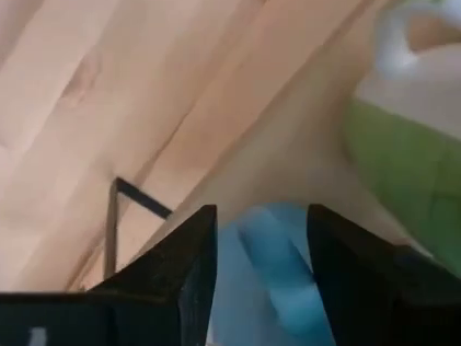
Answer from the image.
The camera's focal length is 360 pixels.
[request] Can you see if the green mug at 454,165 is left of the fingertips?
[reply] no
